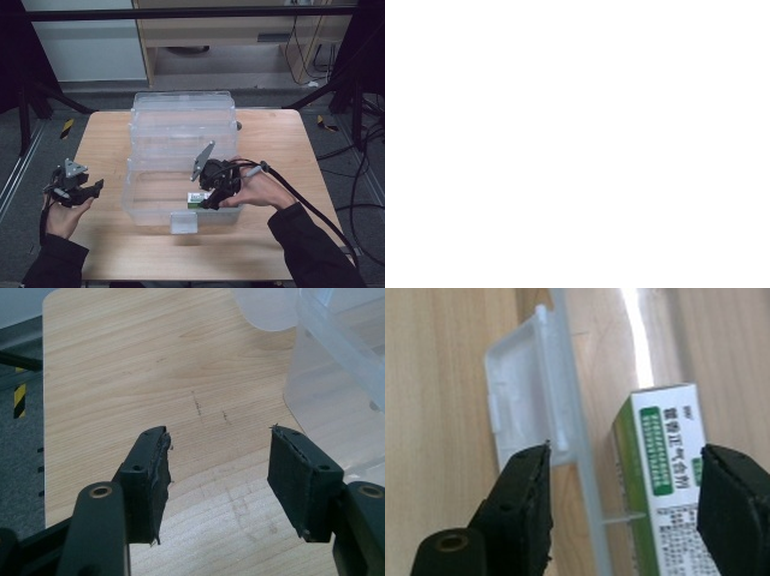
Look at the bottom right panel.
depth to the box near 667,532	0.15 m.
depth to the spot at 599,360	0.26 m.
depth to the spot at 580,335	0.27 m.
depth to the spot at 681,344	0.26 m.
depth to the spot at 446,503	0.25 m.
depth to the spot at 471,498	0.25 m.
